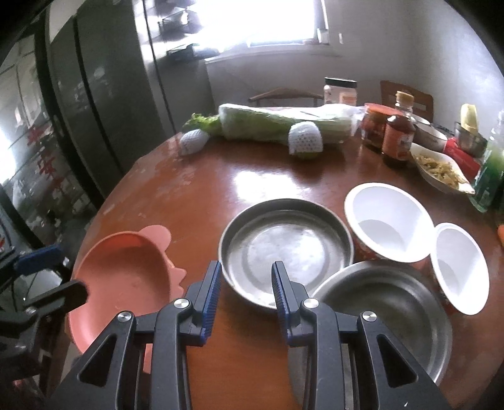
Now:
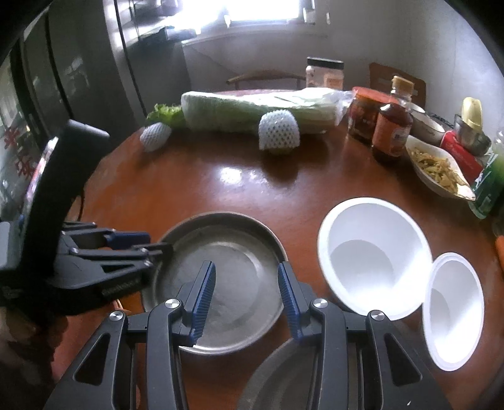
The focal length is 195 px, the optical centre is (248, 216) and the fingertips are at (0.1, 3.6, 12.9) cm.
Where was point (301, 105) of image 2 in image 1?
[323, 118]
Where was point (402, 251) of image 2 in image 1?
[409, 225]
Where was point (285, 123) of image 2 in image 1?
[311, 131]
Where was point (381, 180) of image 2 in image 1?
[392, 180]
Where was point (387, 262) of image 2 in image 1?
[398, 237]
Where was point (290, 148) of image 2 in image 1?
[315, 153]
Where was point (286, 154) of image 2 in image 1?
[311, 159]
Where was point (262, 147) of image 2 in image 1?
[292, 151]
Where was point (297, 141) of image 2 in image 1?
[321, 147]
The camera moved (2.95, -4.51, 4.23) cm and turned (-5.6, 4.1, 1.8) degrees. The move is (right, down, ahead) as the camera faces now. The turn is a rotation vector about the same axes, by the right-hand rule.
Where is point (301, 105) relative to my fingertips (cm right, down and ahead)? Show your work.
In image 1: (323, 118)
Lens distortion: too large to triangulate
Depth ≈ 26.8 cm
Right of the camera ≈ 8.5 cm
Down from the camera ≈ -17.7 cm
From the fingertips = (right, down, depth) - fingertips = (8.5, -17.7, 26.8) - (0.1, 3.6, 12.9) = (8.4, -21.3, 13.9) cm
Between the fingers? no
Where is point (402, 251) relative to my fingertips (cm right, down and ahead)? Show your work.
In image 1: (409, 225)
Lens distortion: too large to triangulate
Depth ≈ 14.1 cm
Right of the camera ≈ 14.6 cm
Down from the camera ≈ 3.4 cm
From the fingertips = (right, down, depth) - fingertips = (14.6, 3.4, 14.1) - (0.1, 3.6, 12.9) = (14.5, -0.2, 1.2) cm
Between the fingers? no
